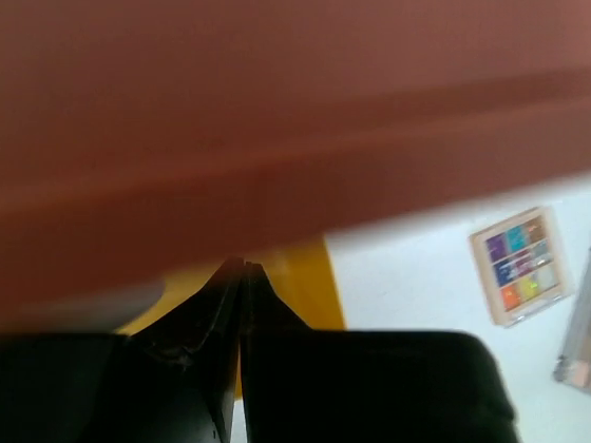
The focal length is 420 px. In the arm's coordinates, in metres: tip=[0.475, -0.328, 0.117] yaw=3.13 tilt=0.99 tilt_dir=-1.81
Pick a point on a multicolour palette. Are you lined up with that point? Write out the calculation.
Multicolour palette: at (517, 256)
Going straight down, the gripper lands at: (196, 263)
Gap right in the picture ≈ 0.238 m
Gap up in the picture ≈ 0.005 m
Picture right, in the arm's axes = (cos(yaw), sin(yaw)) = (cos(3.13), sin(3.13)) = (-1.000, 0.012)
Picture up, in the arm's axes = (-sin(yaw), cos(yaw)) = (-0.012, -1.000)
Move = gap right × picture right + gap up × picture up = 0.238 × (-1.000, 0.012) + 0.005 × (-0.012, -1.000) = (-0.238, -0.002) m
Target = tip + move = (0.475, -0.328) + (-0.238, -0.002) = (0.237, -0.330) m
Length of the move = √((-0.238)² + (-0.002)²) = 0.238 m
Lined up (within 0.02 m)? 0.238 ≥ 0.02, so no
